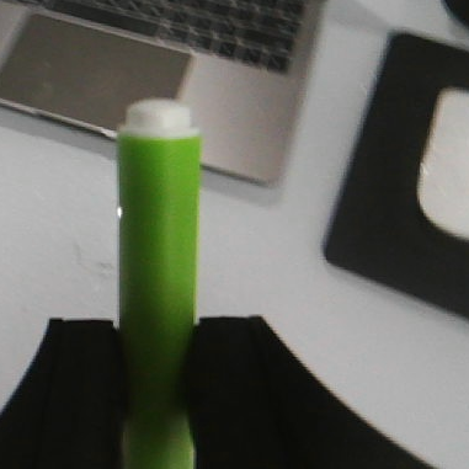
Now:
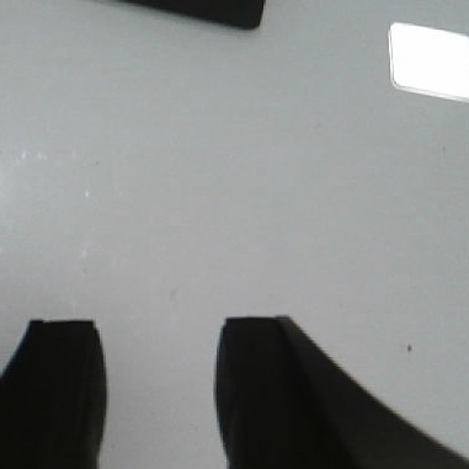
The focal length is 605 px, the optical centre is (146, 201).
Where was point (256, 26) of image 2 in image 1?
out of view
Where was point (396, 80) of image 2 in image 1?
out of view
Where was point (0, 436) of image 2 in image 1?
on the gripper
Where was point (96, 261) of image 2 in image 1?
out of view
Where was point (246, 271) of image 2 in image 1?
out of view
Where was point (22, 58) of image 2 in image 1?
hidden
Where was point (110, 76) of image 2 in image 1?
hidden
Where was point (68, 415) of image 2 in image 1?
on the gripper
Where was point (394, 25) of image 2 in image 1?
out of view
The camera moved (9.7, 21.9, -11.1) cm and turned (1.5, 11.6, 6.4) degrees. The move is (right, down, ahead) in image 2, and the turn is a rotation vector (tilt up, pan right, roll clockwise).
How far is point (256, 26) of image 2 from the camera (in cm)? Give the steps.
Match in image 1: out of view, so can't triangulate
Depth ≈ 51.6 cm
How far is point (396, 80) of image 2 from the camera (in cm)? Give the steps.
Match in image 1: out of view, so can't triangulate
Depth ≈ 50.2 cm
